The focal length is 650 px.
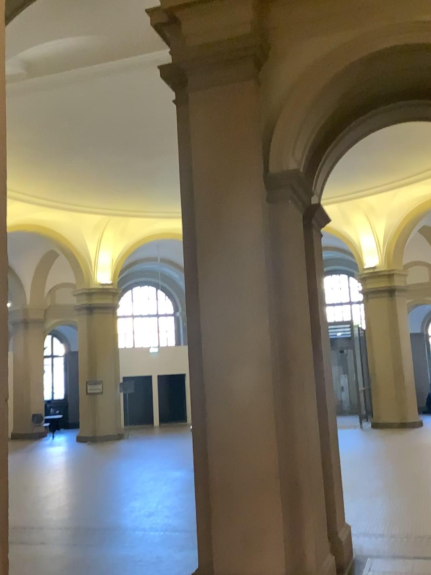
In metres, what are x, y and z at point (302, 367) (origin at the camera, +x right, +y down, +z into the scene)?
(0.64, 0.59, 4.88)

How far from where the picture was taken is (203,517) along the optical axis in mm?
4729

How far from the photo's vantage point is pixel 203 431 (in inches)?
190

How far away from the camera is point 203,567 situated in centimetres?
469

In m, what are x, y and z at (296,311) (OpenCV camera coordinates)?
(0.60, 0.18, 4.88)

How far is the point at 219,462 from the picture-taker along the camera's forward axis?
4.77 m

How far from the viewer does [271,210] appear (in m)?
4.94

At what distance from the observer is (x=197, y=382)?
488 cm

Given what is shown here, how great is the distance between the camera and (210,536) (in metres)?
4.70

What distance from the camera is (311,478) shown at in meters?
4.83

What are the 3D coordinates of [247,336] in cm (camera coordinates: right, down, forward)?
(23, 36, 482)

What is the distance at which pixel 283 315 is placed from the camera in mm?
4851
